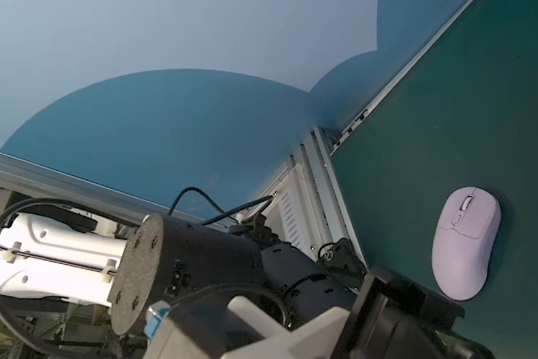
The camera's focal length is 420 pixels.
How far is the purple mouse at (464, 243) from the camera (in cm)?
41.3
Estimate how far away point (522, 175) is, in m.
0.445
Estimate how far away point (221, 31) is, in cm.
58.1
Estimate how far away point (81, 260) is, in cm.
32.4
